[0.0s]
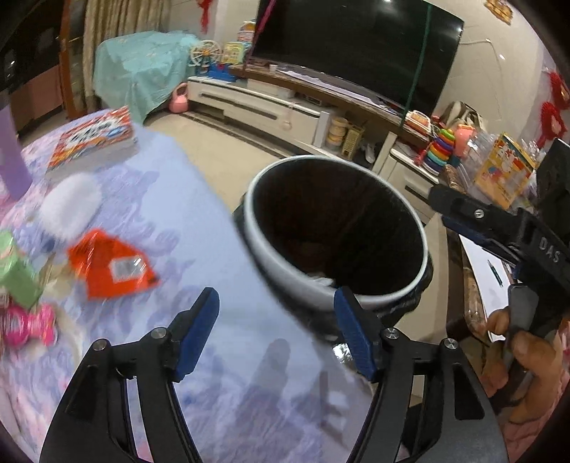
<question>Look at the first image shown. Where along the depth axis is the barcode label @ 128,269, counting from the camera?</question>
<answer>13.8 centimetres</answer>
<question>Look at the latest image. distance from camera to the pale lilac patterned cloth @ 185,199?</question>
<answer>21.3 centimetres</answer>
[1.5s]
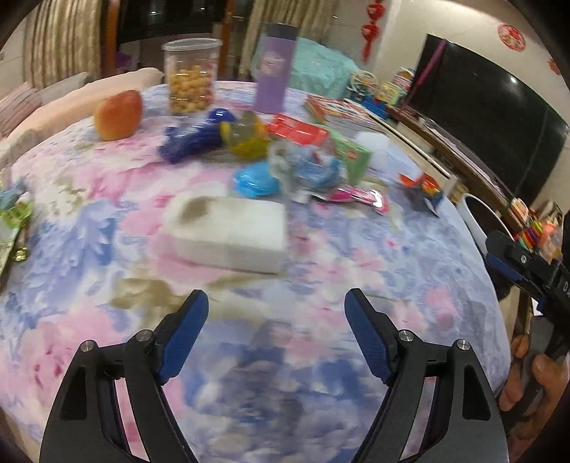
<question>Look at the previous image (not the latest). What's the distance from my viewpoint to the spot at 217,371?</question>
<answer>12.4 centimetres</answer>
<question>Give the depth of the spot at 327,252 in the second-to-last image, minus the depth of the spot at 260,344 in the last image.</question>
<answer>23.0 centimetres</answer>
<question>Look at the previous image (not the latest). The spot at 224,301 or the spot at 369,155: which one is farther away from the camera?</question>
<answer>The spot at 369,155</answer>
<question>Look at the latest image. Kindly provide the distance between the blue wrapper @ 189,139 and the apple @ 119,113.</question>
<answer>15.8 centimetres</answer>
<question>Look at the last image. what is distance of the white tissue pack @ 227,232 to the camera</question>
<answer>14.5 centimetres</answer>
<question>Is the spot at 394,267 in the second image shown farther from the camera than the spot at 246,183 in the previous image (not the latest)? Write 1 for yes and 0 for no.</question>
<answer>0</answer>
